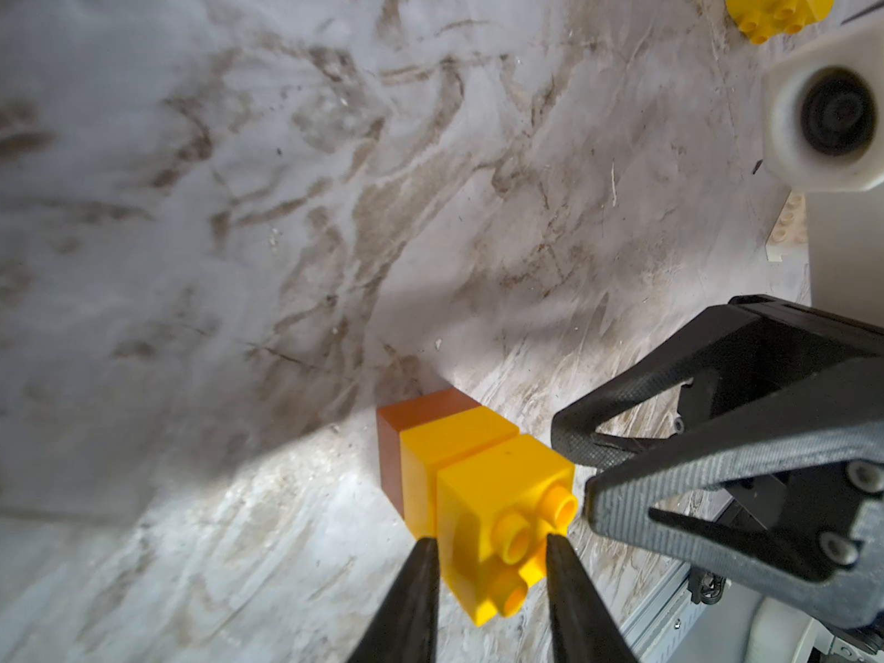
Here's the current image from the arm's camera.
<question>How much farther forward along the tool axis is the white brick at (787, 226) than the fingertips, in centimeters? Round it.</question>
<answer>Around 24 centimeters to go.</answer>
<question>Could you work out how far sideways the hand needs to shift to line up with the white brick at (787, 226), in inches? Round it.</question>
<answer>Something like 9 inches to the right.</answer>
